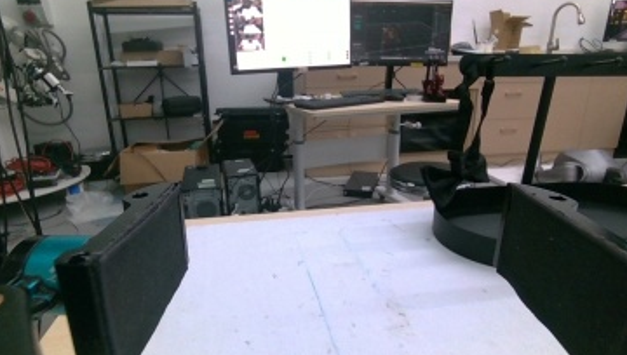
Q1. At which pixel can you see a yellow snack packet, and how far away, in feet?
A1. yellow snack packet not found

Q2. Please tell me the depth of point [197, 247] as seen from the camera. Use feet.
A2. 1.3

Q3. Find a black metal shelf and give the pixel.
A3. [147, 70]

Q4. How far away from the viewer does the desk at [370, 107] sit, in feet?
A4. 5.3

